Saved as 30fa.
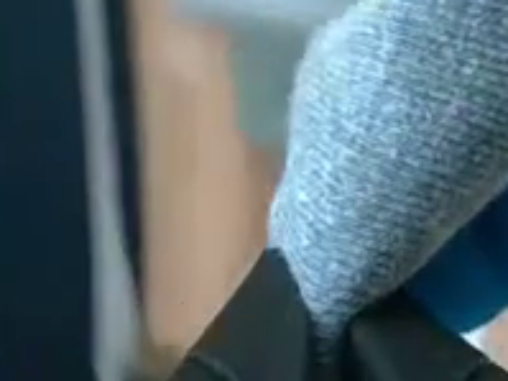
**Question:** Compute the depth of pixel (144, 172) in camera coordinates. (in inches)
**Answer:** 11.1 in.

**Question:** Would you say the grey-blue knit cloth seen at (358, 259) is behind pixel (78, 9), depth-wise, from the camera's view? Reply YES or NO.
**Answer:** NO.

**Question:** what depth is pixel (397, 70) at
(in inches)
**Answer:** 3.2 in.

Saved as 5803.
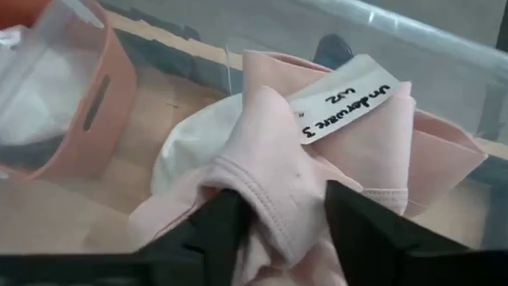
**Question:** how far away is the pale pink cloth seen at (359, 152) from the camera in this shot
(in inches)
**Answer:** 4.4 in.

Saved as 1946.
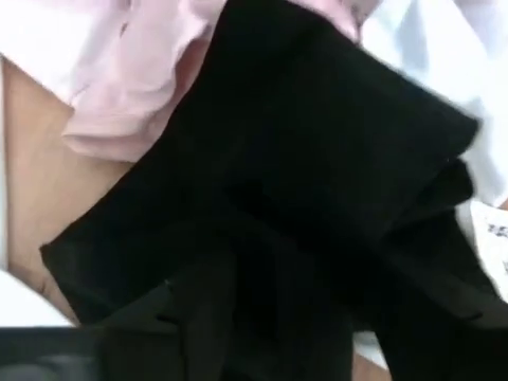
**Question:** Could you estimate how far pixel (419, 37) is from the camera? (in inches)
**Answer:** 5.2 in.

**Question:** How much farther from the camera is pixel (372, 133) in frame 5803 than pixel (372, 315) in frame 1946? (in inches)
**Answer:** 0.9 in.

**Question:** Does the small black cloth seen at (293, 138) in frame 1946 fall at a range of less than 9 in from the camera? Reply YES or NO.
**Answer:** YES.

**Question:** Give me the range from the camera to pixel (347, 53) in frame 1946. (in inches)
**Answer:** 3.7 in.

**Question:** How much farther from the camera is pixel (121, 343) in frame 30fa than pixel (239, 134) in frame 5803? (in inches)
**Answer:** 7.5 in.

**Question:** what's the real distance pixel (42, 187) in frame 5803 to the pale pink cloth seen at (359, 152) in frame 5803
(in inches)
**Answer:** 11.4 in.

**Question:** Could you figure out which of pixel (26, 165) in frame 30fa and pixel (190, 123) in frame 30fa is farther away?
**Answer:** Pixel (190, 123) in frame 30fa.

